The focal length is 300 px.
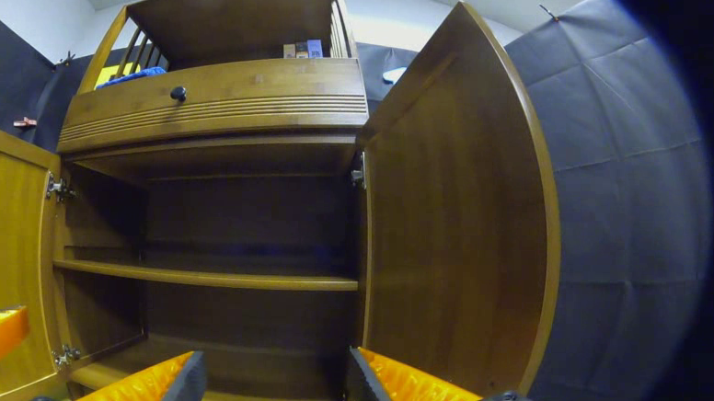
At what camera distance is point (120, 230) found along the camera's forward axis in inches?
19.59

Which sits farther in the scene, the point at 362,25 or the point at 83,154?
the point at 362,25

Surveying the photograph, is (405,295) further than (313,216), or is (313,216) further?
(313,216)

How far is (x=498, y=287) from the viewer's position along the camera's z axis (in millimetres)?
139

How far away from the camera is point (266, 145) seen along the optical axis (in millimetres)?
401

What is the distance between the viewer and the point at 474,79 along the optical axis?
6.12 inches

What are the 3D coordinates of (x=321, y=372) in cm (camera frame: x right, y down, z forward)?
(-5.2, 42.8, 54.4)

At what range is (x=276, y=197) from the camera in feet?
2.248

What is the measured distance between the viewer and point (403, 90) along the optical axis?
0.242 m

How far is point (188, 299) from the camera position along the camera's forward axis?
605 mm

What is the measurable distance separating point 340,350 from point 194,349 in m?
0.376

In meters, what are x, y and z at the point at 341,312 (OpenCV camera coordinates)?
(-0.026, 0.310, 0.680)

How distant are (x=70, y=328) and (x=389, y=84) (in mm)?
1263

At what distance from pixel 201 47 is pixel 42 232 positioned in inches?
30.13

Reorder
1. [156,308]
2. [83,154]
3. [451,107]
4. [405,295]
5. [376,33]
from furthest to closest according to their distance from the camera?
[376,33] > [156,308] > [83,154] > [405,295] > [451,107]

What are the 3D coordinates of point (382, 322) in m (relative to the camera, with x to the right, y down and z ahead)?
(0.034, 0.145, 0.291)

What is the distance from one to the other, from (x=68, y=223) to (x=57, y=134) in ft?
2.247

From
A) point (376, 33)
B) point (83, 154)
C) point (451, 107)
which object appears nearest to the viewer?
point (451, 107)

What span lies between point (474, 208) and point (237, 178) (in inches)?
24.36

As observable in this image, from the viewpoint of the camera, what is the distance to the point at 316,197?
707 millimetres

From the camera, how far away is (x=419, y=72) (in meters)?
0.211

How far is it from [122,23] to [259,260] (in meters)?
0.787

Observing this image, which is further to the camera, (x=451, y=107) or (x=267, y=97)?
(x=267, y=97)
